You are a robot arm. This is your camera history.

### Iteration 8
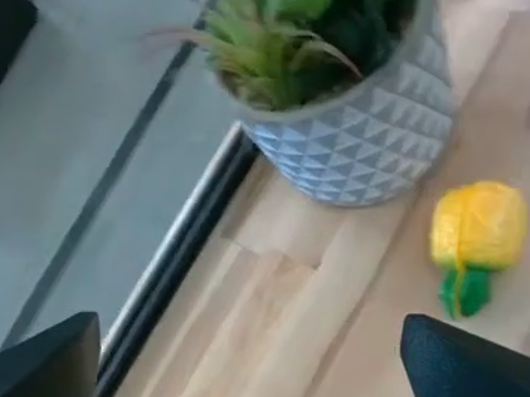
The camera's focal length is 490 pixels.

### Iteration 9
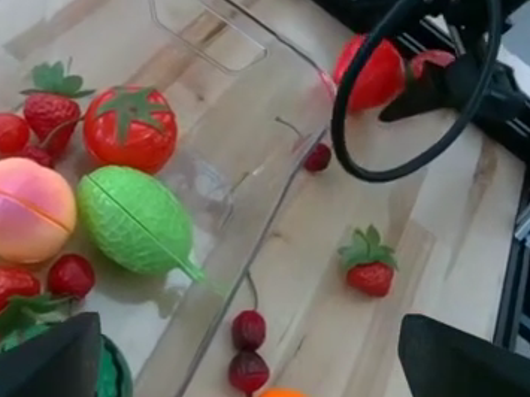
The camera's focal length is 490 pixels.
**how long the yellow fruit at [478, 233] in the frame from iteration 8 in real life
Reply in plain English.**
The longest visible dimension of the yellow fruit at [478, 233] in the frame from iteration 8 is 76mm.

